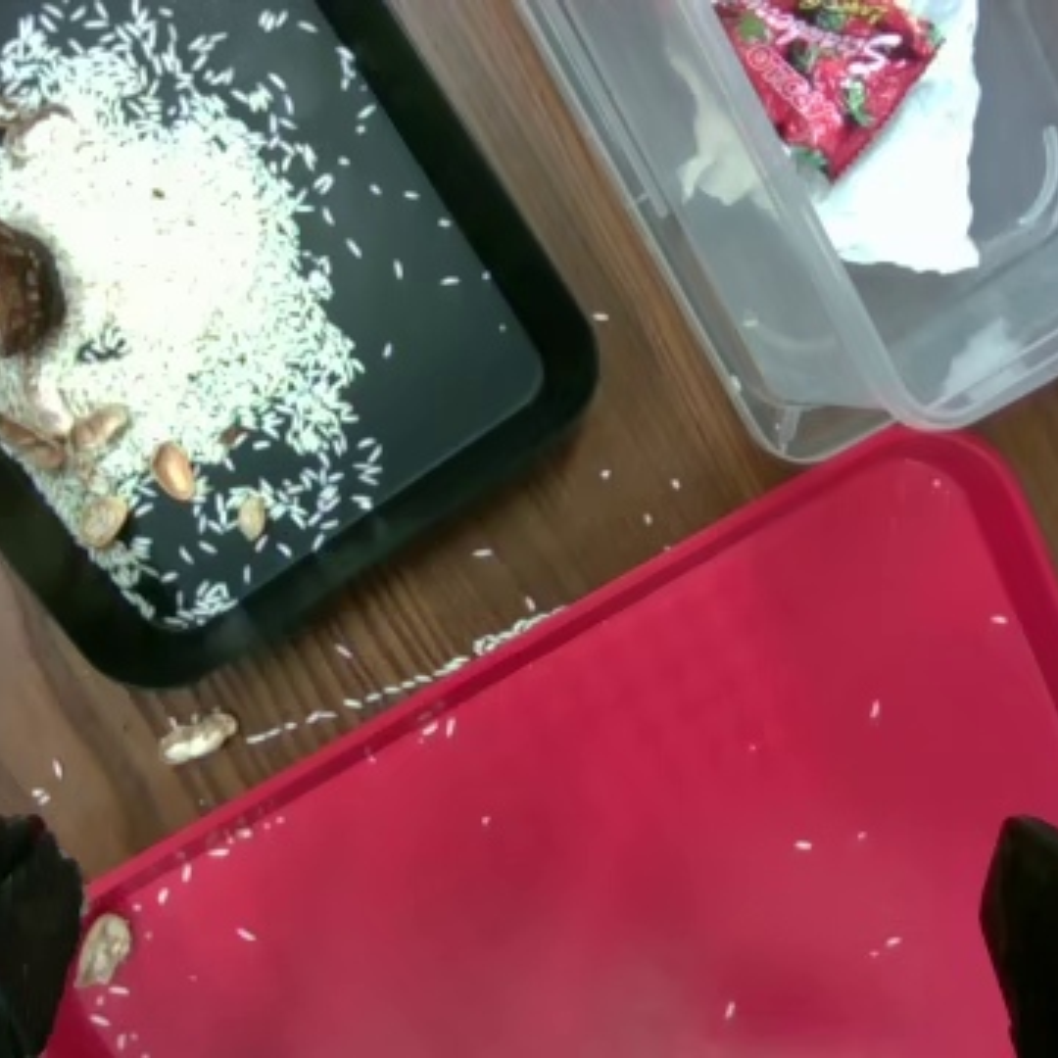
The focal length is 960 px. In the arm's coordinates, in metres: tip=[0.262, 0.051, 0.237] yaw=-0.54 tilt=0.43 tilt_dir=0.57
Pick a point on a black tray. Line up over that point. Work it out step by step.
Black tray: at (465, 465)
Going straight down, the gripper lands at: (385, 572)
Error right in the picture ≈ 0.028 m
Error up in the picture ≈ 0.039 m
Picture right, in the arm's axes = (cos(yaw), sin(yaw)) = (cos(-0.54), sin(-0.54)) = (0.858, -0.514)
Picture up, in the arm's axes = (-sin(yaw), cos(yaw)) = (0.514, 0.858)
Move = error right × picture right + error up × picture up = 0.028 × (0.858, -0.514) + 0.039 × (0.514, 0.858) = (0.044, 0.019) m
New position = tip + move = (0.262, 0.051) + (0.044, 0.019) = (0.306, 0.070) m
Distance to move = √(0.044² + 0.019²) = 0.048 m
Lined up to begin with (within 0.02 m)? 0.048 ≥ 0.02, so no
